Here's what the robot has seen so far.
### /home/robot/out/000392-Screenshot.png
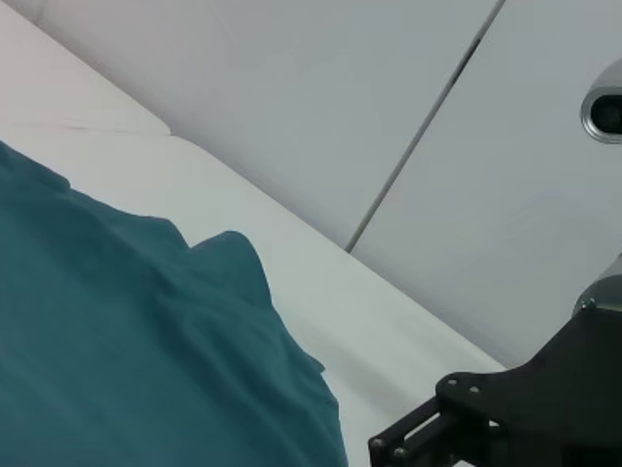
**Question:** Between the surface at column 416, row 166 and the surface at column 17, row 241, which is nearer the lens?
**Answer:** the surface at column 17, row 241

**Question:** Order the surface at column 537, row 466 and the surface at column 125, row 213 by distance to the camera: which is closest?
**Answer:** the surface at column 537, row 466

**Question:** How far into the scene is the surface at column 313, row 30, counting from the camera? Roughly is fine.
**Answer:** 0.88 metres

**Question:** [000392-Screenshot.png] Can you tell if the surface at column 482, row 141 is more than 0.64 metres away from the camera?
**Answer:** yes

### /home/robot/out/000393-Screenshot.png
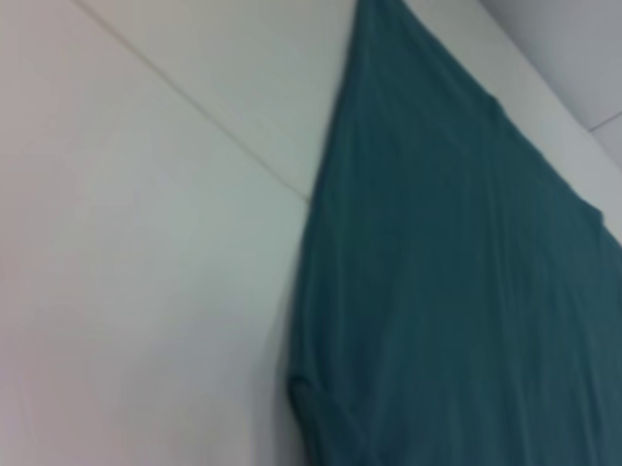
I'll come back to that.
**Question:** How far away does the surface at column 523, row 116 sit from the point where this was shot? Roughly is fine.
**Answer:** 0.67 metres

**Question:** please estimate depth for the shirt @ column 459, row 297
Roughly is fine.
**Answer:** 0.37 metres

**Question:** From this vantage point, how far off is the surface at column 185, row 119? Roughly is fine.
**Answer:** 0.27 metres

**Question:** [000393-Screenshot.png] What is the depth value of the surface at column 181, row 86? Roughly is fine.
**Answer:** 0.28 metres

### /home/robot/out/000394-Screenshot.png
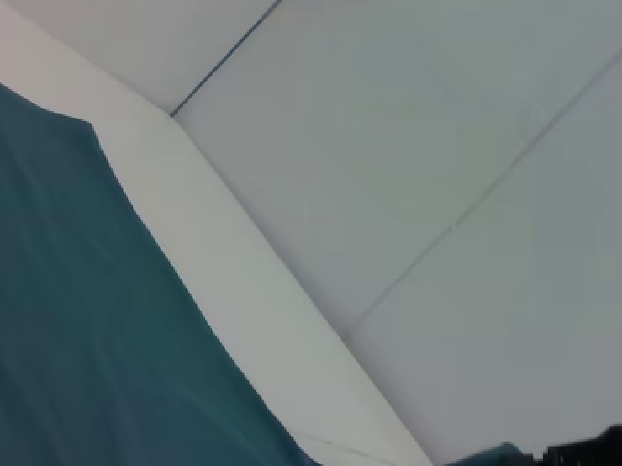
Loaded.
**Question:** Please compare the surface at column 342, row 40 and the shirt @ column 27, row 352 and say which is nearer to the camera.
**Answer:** the shirt @ column 27, row 352

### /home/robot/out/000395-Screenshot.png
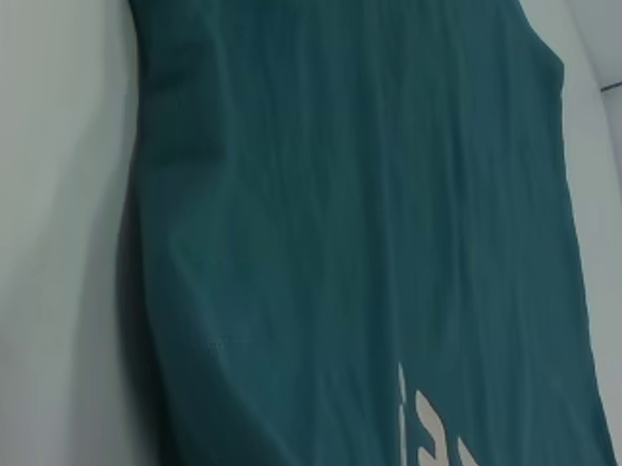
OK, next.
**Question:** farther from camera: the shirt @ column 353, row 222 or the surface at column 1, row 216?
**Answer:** the shirt @ column 353, row 222

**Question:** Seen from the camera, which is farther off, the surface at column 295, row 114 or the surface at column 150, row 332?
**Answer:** the surface at column 295, row 114

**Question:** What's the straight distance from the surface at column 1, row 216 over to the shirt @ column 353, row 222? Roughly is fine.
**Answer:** 0.19 metres

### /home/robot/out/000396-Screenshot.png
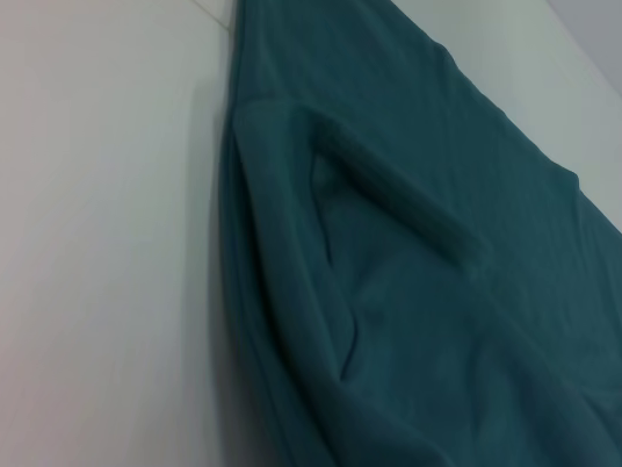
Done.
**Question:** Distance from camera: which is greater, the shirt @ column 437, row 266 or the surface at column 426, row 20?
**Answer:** the surface at column 426, row 20

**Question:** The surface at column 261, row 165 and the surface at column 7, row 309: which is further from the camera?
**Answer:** the surface at column 261, row 165

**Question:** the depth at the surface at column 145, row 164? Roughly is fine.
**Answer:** 0.24 metres

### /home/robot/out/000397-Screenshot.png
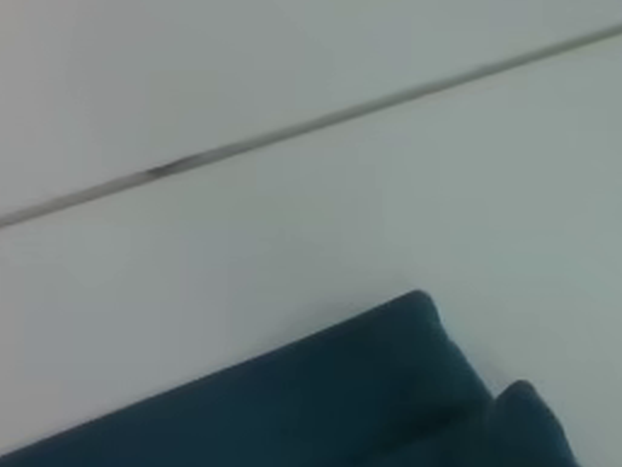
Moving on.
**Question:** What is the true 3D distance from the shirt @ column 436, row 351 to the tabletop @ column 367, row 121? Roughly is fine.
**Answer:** 0.08 metres

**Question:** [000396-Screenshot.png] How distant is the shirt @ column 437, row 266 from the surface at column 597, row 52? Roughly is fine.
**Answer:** 0.75 metres

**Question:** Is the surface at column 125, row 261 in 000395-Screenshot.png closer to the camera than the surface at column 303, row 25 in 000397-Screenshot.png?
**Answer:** yes

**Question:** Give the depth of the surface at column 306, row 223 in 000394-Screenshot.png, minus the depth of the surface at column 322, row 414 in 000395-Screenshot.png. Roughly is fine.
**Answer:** 0.79 metres

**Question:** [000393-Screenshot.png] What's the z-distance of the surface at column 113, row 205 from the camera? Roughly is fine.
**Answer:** 0.22 metres

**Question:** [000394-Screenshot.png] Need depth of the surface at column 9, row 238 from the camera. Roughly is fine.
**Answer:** 0.59 metres

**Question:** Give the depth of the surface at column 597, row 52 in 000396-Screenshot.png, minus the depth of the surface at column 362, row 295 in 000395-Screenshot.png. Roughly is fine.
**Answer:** 0.60 metres

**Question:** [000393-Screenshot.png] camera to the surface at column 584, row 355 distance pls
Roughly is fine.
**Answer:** 0.47 metres

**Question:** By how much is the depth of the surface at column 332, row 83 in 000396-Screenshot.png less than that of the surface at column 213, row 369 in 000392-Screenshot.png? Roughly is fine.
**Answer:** 0.15 metres

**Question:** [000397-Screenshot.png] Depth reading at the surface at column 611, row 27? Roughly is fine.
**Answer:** 0.48 metres

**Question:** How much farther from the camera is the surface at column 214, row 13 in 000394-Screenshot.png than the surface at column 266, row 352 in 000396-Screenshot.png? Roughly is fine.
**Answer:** 0.93 metres

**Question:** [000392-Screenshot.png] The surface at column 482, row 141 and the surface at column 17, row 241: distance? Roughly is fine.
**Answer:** 0.44 metres

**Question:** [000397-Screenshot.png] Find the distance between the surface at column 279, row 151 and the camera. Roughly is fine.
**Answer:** 0.40 metres

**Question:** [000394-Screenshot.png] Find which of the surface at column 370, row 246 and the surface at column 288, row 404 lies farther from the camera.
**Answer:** the surface at column 370, row 246

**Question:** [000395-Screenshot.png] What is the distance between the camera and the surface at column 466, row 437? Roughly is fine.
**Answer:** 0.43 metres

